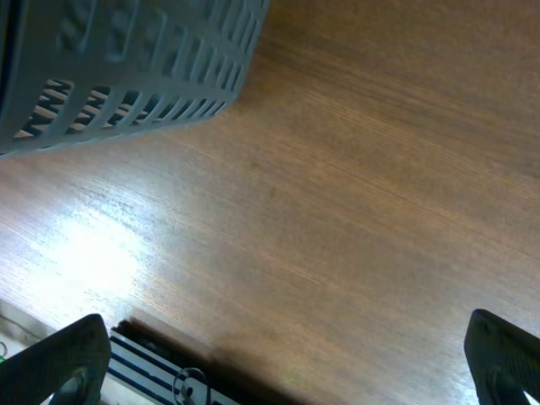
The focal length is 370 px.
Query: Not the pixel distance, the real one: how far is the grey basket at pixel column 132, row 68 from the spot at pixel column 45, row 19?
A) 0.05m B) 0.08m
Result: A
Query: What is the distance between the spot at pixel column 405, row 23 and the spot at pixel column 381, row 312, measured point to point?
A) 0.16m B) 0.42m C) 0.26m
Result: C
Query: What distance separates the spot at pixel column 455, row 257 from the spot at pixel column 315, row 146?
A) 0.06m B) 0.03m C) 0.10m D) 0.16m
Result: D
Query: how far away is the grey basket at pixel column 132, row 68 from the camera in this shot
A) 0.28m B) 0.16m
Result: B
Query: Find the depth of the spot at pixel column 45, row 19.
A) 0.08m B) 0.11m
Result: B
